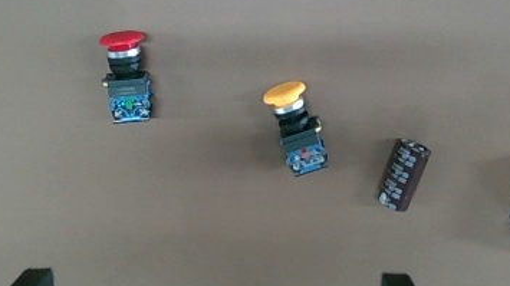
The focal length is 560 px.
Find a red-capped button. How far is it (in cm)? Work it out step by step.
Location: (127, 39)
Edge pixels: (99, 40), (141, 40)
Size in pixels = 141 - 99 = 42 px
Physical size ≈ 3.7 cm
Depth = focal length × physical size / size in pixels = 560 × 3.7 / 42 = 49.3 cm
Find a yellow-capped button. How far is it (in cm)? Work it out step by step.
Location: (282, 95)
Edge pixels: (263, 101), (304, 88)
Size in pixels = √((304 - 263)² + (101 - 88)²) = 43 px
Physical size ≈ 3.8 cm
Depth = focal length × physical size / size in pixels = 560 × 3.8 / 43 = 49.5 cm
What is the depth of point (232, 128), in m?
0.523
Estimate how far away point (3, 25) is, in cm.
50.4
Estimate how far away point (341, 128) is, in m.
0.521
